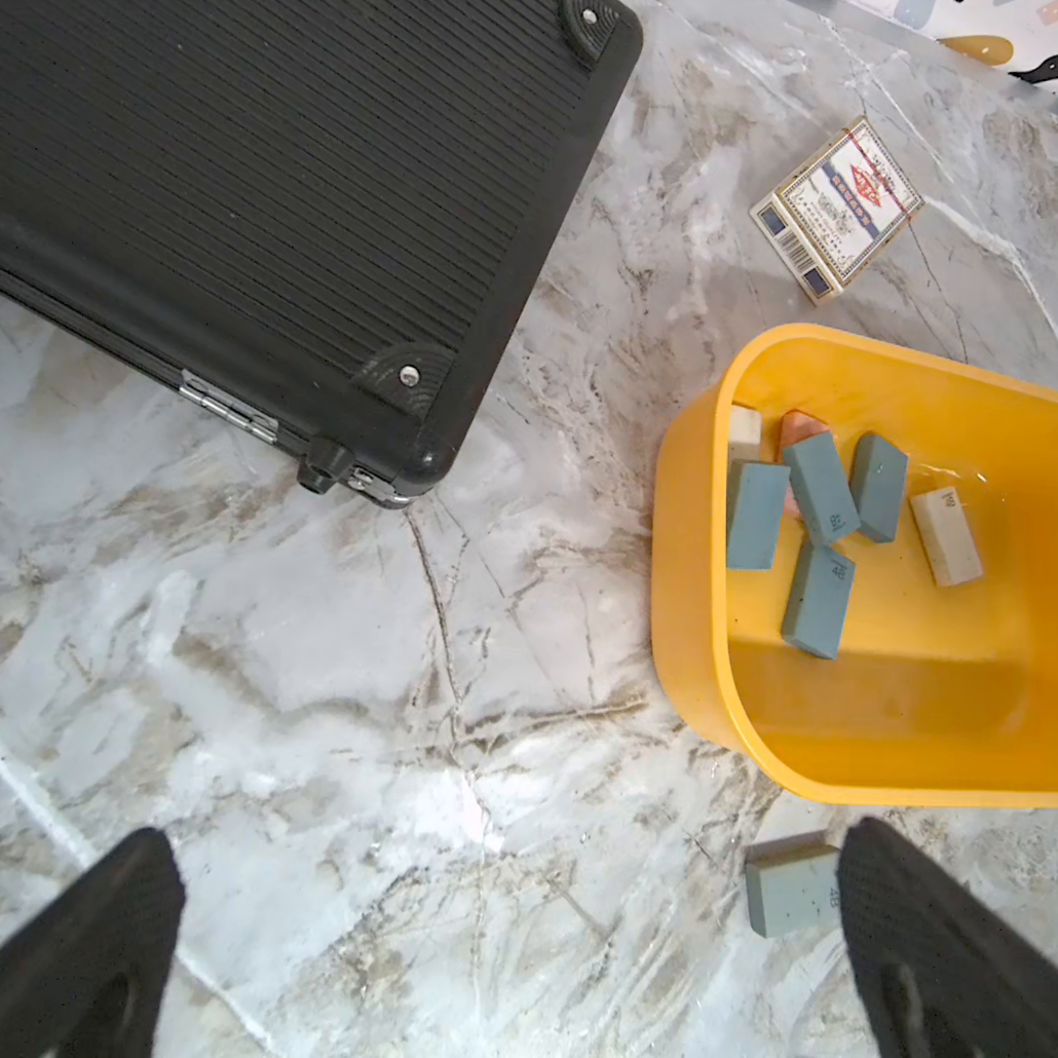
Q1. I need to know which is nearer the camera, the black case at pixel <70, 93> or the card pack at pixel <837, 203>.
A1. The black case

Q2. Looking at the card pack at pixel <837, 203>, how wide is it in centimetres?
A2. 5.6cm

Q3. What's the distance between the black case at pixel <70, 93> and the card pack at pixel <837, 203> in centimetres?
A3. 33.2cm

